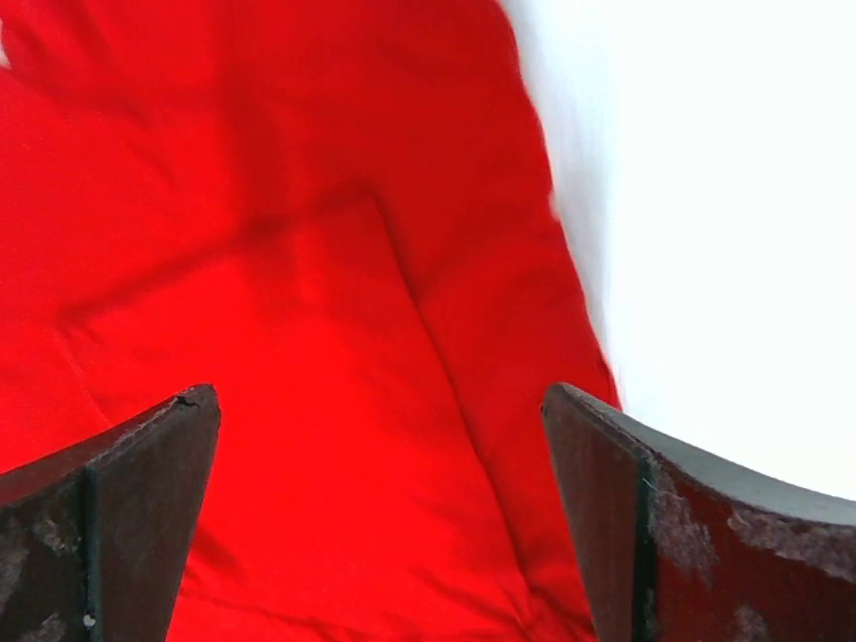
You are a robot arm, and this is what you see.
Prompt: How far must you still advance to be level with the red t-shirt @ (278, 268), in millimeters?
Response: 97 mm

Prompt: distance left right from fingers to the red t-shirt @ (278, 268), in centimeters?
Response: left by 4.4 cm

